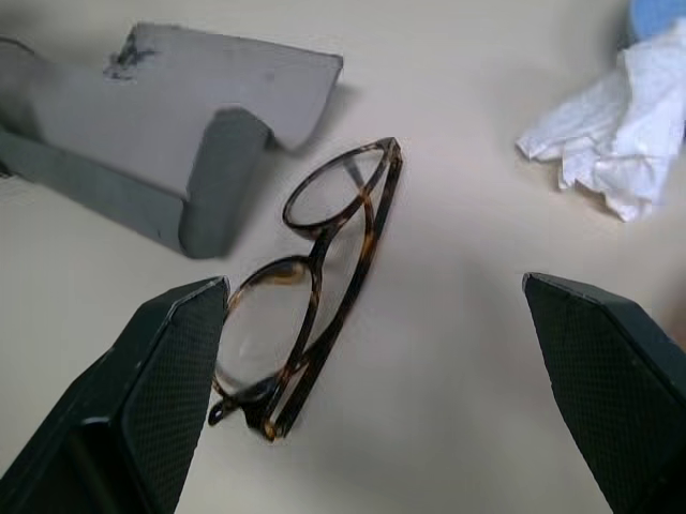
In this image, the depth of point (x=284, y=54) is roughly 220mm.
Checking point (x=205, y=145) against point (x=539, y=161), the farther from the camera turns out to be point (x=539, y=161).
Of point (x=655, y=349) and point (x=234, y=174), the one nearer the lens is point (x=655, y=349).
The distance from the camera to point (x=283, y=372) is 146mm.
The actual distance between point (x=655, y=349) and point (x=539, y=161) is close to 156mm.
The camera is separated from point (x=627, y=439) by 65mm.
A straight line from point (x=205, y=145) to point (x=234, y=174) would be 16mm long.
